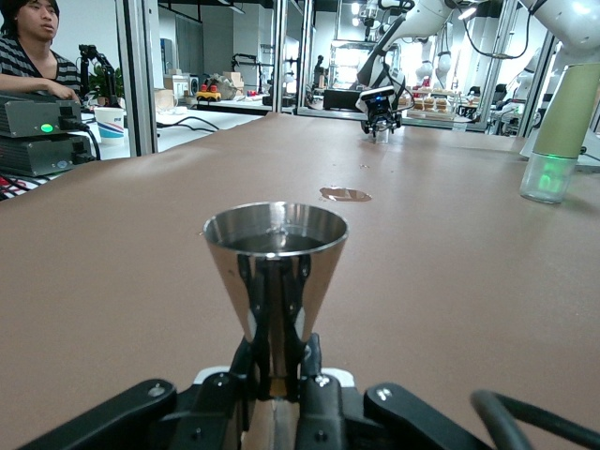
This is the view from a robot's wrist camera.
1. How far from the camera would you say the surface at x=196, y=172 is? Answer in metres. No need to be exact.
0.68
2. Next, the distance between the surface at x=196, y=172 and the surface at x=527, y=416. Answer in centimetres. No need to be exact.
61
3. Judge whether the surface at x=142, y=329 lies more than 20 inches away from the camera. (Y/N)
N
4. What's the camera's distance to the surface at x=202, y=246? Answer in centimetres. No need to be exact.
39
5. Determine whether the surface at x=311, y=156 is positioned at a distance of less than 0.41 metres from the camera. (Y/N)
N
